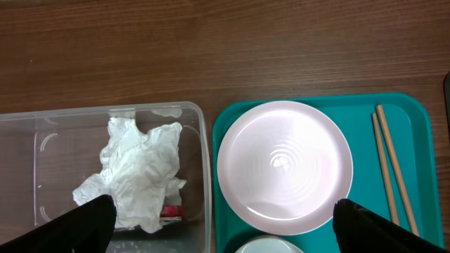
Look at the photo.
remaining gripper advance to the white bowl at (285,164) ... 20.9 centimetres.
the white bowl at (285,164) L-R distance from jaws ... Right by 8.8 centimetres.
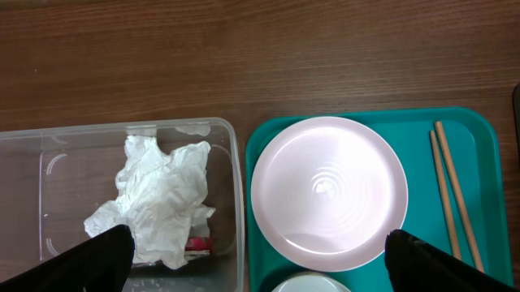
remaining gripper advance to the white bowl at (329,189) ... 20.9 centimetres.
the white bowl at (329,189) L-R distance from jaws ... Right by 8.8 centimetres.
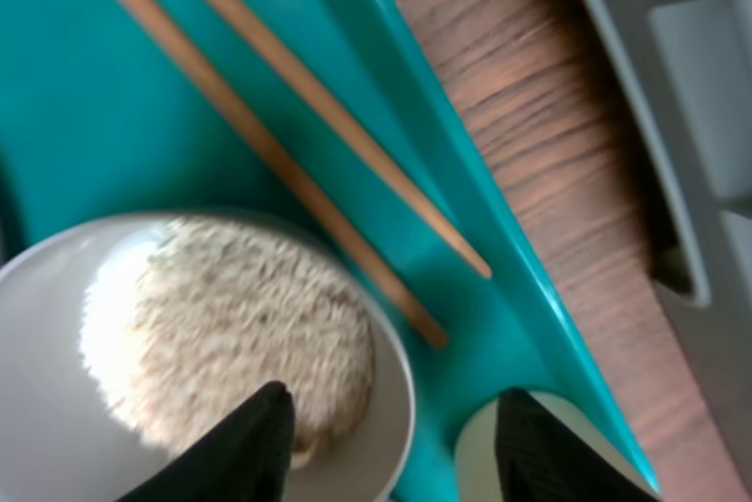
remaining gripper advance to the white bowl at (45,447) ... 2.9 centimetres.
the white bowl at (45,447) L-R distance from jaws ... Left by 10.4 centimetres.
